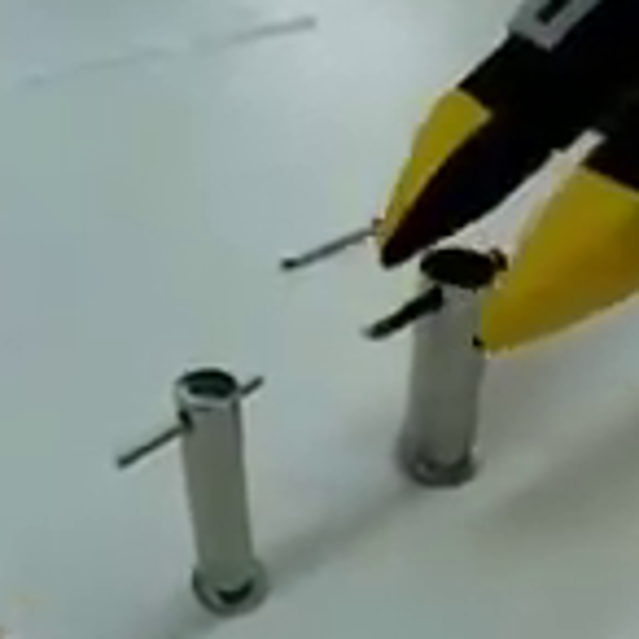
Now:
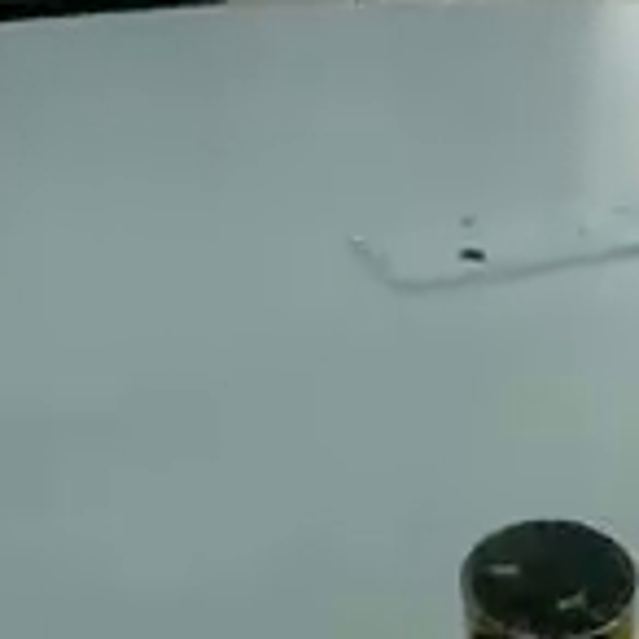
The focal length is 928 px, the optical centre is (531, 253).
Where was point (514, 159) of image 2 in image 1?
[23, 20]
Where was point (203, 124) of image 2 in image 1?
out of view
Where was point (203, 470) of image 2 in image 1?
out of view
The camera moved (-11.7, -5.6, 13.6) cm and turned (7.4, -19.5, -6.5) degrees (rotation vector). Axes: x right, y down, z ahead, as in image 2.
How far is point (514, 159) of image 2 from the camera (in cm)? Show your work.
Match in image 1: (23, 20)
Lens distortion: too large to triangulate
Depth ≈ 52.4 cm
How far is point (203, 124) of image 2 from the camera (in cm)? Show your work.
Match in image 1: out of view, so can't triangulate
Depth ≈ 53.6 cm
